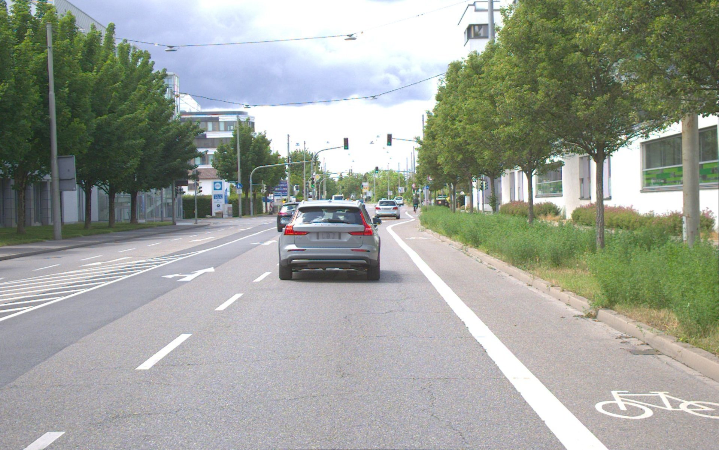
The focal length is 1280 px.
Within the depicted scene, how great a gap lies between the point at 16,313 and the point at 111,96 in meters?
52.1

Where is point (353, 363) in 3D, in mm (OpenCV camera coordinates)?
(-35, 1288, 11641)

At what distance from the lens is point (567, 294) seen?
19.7 meters

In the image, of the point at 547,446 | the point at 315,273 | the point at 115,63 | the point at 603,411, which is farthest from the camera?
the point at 115,63

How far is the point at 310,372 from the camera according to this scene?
11.0 meters

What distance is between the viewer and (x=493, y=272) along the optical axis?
25.3 m

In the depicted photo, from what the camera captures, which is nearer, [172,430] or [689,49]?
[172,430]

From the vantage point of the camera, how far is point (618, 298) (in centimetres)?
1622

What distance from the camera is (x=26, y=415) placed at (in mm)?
8887

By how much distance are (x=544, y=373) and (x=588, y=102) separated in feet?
47.8

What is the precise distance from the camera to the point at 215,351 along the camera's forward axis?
1245cm

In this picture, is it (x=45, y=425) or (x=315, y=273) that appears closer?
(x=45, y=425)

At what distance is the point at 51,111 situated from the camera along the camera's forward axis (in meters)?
55.7

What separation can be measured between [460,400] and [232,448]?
2.42m

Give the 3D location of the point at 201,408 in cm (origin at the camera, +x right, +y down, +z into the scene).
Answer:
(-111, 134, 917)

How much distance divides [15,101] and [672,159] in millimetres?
27576

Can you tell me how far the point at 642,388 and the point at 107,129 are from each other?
198ft

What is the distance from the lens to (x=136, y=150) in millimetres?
74020

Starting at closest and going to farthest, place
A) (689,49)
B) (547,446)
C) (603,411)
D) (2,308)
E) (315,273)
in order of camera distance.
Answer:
(547,446), (603,411), (689,49), (2,308), (315,273)

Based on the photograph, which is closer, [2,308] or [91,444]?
[91,444]

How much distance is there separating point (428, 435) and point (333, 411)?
99 centimetres

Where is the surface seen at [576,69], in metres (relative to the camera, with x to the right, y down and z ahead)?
(4.26, -2.90, 24.87)

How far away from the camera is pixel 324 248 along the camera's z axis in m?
22.2
